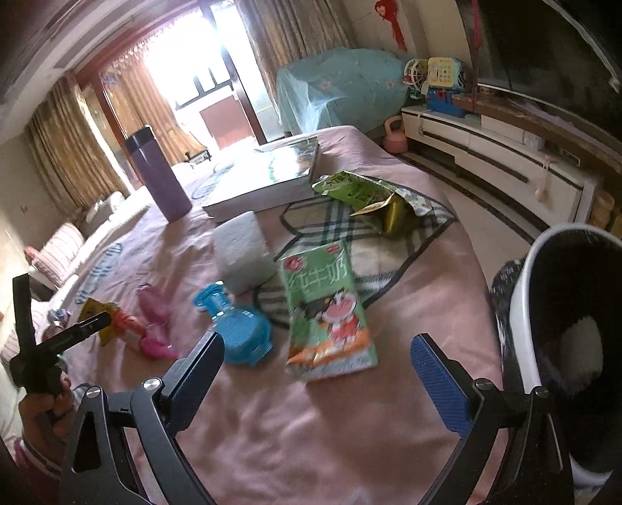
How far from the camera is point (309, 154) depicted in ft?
1.071

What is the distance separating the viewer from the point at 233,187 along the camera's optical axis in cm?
31.9

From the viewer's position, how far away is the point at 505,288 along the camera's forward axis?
0.421 ft

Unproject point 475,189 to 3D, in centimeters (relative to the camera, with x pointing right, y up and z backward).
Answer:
(78.6, 38.2, -94.7)

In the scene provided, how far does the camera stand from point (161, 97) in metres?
2.258

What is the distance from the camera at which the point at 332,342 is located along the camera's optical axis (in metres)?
0.122

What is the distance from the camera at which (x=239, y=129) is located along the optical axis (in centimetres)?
300.3

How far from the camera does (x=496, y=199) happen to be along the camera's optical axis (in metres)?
0.855

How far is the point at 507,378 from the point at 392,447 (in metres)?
0.070

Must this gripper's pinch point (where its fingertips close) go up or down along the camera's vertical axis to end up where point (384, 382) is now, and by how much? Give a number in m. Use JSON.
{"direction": "down", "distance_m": 0.030}

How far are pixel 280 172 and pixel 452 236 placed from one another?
0.762ft

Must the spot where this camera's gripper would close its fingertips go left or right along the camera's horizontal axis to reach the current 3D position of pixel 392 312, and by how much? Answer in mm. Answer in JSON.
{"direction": "right", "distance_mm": 49}

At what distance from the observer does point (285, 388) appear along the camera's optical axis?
0.137 m

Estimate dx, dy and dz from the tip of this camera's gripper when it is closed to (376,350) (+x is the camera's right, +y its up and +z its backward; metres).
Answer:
(0.036, -0.014, -0.008)

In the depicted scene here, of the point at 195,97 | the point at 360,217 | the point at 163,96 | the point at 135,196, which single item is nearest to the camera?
the point at 360,217

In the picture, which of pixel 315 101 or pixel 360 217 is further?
pixel 315 101

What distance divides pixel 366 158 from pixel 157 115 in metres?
3.768

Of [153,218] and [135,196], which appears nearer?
[153,218]

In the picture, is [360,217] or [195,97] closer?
[360,217]

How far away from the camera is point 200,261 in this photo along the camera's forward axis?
26.4cm

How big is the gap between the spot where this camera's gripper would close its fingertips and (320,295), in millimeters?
26

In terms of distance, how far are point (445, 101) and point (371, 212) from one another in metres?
1.250

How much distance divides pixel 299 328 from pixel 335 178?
0.557 feet

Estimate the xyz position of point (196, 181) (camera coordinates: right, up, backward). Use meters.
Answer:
(-0.310, 0.223, -0.539)

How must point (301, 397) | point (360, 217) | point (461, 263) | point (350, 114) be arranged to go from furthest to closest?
point (350, 114)
point (360, 217)
point (461, 263)
point (301, 397)

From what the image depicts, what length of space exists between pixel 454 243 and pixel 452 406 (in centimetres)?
13.6

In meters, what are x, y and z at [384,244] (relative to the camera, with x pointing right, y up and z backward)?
(0.056, 0.018, -0.192)
